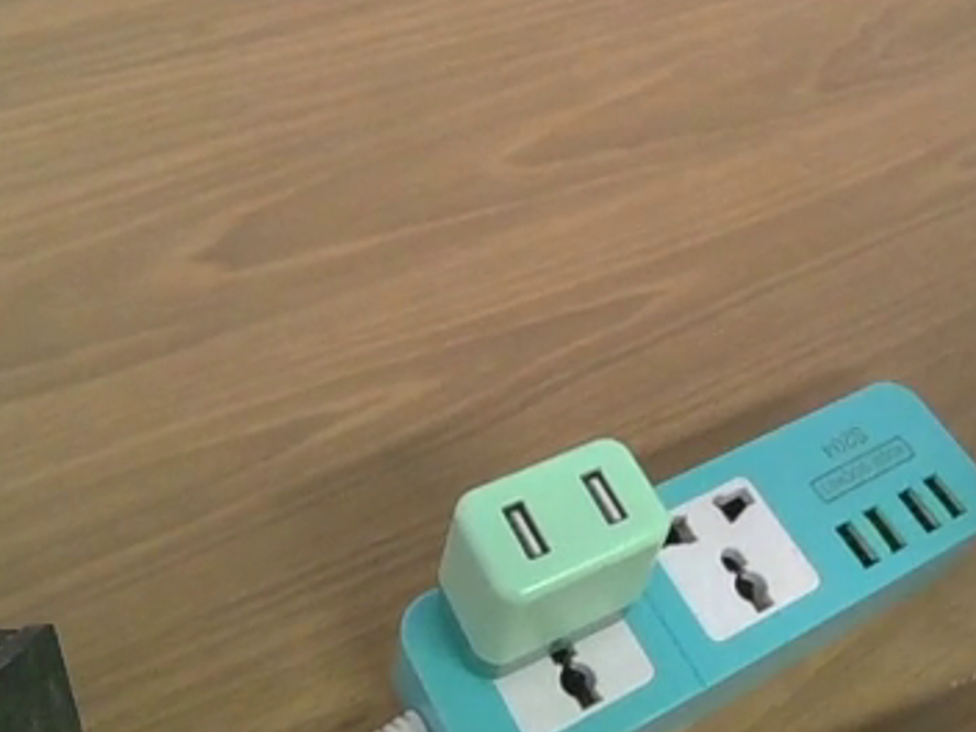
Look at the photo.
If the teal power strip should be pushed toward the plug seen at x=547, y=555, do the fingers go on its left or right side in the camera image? right
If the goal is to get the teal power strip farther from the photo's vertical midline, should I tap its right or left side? left
